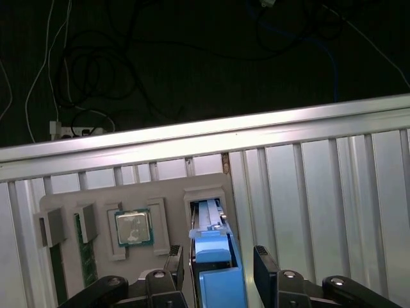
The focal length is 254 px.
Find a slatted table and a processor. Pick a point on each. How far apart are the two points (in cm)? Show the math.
Slatted table: pixel (319, 186), depth ≈ 28.1 cm
Processor: pixel (134, 228), depth ≈ 26.1 cm
Offset across the image ≈ 20.5 cm
Depth offset = 28.1 − 26.1 = 2.0 cm
Straight-line distance = √(offset across the image² + depth offset²) = √(20.5² + 2.0²) = 20.6 cm
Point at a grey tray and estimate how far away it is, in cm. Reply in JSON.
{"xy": [64, 208], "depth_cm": 27.1}
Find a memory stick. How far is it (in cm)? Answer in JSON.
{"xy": [84, 257], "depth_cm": 25.4}
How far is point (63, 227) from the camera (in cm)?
26.9
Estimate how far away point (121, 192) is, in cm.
27.2
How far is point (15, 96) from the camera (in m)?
1.12
